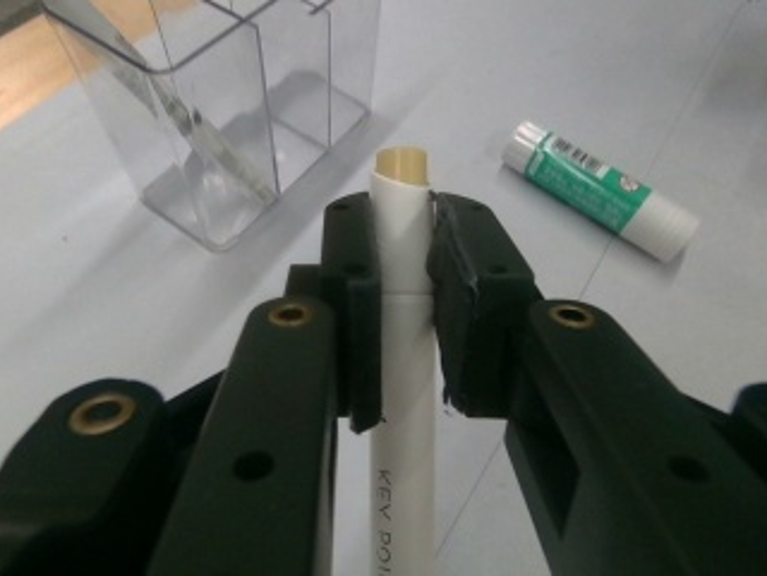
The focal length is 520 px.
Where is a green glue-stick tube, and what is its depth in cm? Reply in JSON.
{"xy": [643, 217], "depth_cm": 24.0}
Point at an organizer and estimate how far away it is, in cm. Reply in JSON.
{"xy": [226, 82], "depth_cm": 18.1}
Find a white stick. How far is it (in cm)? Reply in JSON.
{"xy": [399, 190], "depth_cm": 10.6}
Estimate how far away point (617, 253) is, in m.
0.254
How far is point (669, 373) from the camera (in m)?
0.224
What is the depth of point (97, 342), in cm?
21.9
